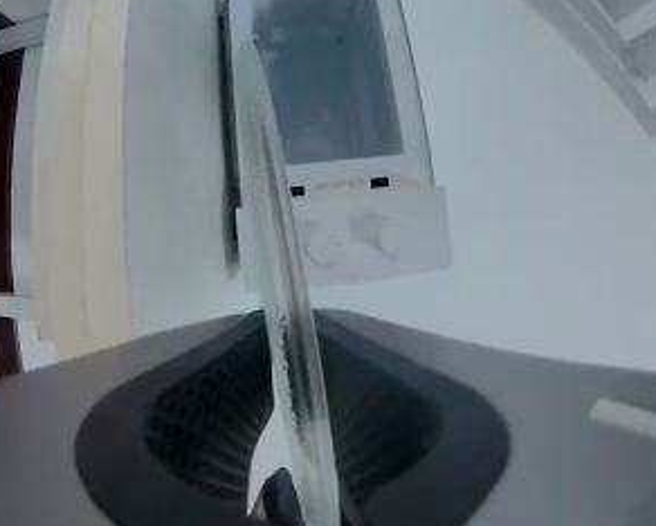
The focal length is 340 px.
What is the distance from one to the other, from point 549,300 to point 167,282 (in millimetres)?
882

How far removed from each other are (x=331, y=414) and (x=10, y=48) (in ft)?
3.75

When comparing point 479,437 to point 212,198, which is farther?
point 212,198

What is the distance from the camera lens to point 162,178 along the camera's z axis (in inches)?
7.18

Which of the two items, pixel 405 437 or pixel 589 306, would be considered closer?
pixel 405 437

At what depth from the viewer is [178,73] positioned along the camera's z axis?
20.7 centimetres

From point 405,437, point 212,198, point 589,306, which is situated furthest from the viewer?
point 589,306

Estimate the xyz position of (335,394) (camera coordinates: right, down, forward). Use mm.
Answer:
(3, 42, 111)

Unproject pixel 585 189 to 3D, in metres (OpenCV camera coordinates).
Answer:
(0.680, -0.147, 0.786)

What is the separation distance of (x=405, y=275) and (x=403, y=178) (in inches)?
4.41

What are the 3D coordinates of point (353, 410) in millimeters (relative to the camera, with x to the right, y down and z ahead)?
(8, 43, 103)

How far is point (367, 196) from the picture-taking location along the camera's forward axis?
36.7 centimetres

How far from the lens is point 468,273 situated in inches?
29.83

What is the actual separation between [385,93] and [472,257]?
486 mm

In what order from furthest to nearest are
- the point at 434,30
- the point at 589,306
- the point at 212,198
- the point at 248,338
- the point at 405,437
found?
the point at 589,306 → the point at 434,30 → the point at 212,198 → the point at 248,338 → the point at 405,437

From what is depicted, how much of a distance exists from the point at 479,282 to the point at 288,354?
0.74 meters

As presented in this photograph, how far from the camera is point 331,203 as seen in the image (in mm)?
364

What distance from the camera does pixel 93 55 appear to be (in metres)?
0.12

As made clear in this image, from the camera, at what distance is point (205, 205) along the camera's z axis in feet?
0.90

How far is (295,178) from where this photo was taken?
0.38m

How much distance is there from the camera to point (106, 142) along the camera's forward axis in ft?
0.42

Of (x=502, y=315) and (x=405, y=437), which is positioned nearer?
(x=405, y=437)

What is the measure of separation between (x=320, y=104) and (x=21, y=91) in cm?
83.2
